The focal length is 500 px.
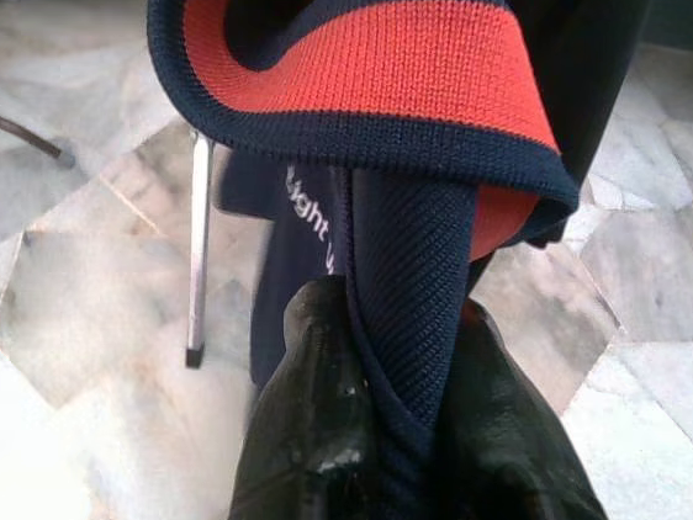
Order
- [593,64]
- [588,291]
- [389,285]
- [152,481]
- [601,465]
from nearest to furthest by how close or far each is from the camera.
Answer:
[389,285]
[593,64]
[152,481]
[601,465]
[588,291]

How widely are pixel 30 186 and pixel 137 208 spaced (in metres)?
0.202

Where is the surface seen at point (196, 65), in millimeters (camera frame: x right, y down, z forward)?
(-24, -31, 78)

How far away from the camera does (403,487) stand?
0.061 m

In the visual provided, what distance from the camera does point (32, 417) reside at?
0.710m

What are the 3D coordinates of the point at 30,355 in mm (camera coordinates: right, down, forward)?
(-479, 145, 753)

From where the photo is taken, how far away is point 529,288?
967 mm

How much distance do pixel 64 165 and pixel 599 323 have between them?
1.064 metres

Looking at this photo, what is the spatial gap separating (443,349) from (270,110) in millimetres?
39

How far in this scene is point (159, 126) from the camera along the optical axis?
104.3 centimetres

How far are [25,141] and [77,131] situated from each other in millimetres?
95

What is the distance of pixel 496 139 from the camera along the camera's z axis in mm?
60

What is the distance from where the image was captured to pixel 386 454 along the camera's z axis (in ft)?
0.200

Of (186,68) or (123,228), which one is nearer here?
(186,68)

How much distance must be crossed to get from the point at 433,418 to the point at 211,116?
5.4 cm

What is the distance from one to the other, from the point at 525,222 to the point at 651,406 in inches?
38.71

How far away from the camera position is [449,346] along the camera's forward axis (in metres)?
0.063

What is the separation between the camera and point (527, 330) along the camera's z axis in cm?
91.5

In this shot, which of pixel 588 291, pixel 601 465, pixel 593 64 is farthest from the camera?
pixel 588 291

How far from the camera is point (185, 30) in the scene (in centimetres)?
7.6

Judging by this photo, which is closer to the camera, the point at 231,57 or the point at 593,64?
the point at 231,57

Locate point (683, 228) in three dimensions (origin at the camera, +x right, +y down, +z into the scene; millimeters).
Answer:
(756, -71, 1121)
